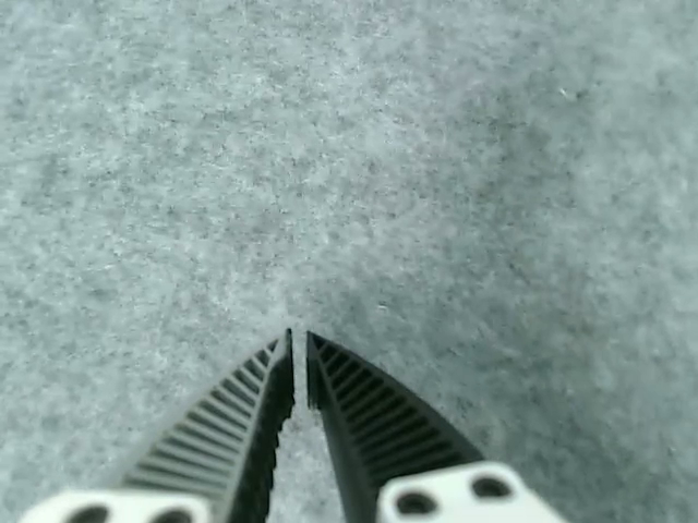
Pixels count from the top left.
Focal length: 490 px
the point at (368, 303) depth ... 0.161 metres
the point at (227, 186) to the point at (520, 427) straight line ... 0.124 metres
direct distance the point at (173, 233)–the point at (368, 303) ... 0.068 metres
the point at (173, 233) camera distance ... 0.163 metres
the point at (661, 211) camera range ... 0.169 metres
